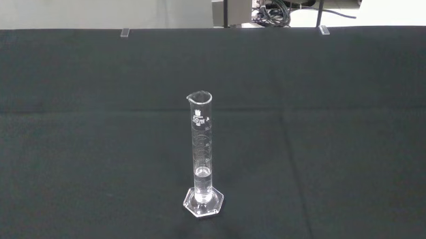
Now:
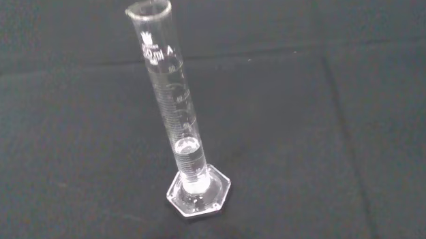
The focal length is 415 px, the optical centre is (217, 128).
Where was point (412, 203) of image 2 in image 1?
[331, 212]
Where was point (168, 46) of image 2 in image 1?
[207, 117]
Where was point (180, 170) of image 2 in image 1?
[195, 187]
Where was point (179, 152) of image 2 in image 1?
[198, 175]
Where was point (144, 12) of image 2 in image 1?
[197, 99]
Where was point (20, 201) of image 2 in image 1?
[80, 204]
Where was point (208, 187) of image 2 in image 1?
[211, 199]
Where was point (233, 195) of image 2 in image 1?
[225, 205]
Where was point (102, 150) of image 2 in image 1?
[133, 172]
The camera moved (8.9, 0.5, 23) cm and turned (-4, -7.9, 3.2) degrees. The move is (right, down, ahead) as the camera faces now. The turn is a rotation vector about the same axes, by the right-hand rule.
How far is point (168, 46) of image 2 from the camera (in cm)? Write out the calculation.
In image 1: (207, 117)
Lens distortion: small
With the camera's turn undone = (207, 117) rotated by (4, 7.9, -3.2) degrees = (263, 87)
Disparity in x = 263 - 168 = 95 px
Pixels from centre = 263 - 217 = 46 px
Depth = (focal length * move right - pixels from centre * move ahead) / disparity = (415 * 8.9 - 46 * 23) / 95 = (3693.5 - 1058) / 95 = 2635.5 / 95 = 27.7 cm
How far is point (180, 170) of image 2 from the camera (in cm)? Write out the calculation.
In image 1: (195, 187)
Lens distortion: small
With the camera's turn undone = (195, 187) rotated by (4, 7.9, -3.2) degrees = (255, 157)
Disparity in x = 255 - 180 = 75 px
Pixels from centre = 255 - 217 = 38 px
Depth = (focal length * move right - pixels from centre * move ahead) / disparity = (415 * 8.9 - 38 * 23) / 75 = (3693.5 - 874) / 75 = 2819.5 / 75 = 37.6 cm
